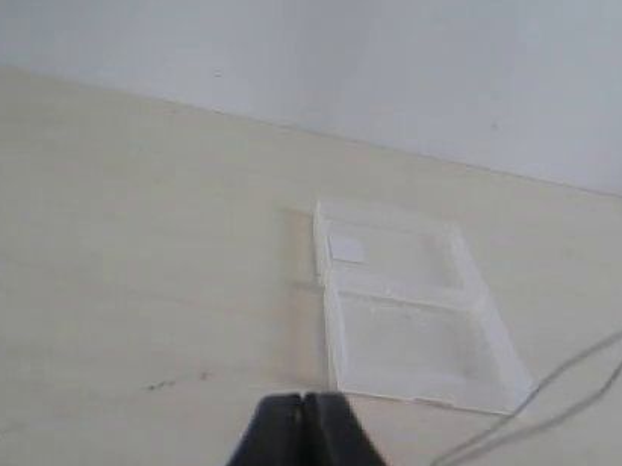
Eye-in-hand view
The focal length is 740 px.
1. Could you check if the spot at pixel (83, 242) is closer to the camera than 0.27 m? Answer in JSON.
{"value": false}
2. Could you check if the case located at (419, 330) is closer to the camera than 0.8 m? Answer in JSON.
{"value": true}
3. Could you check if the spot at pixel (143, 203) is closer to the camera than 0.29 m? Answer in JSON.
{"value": false}
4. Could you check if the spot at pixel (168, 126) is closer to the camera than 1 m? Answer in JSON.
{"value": true}
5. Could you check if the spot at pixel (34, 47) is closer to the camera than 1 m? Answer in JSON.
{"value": true}
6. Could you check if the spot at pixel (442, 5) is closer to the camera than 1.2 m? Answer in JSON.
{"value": true}
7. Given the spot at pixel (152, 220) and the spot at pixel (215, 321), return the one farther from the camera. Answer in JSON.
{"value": "spot at pixel (152, 220)"}
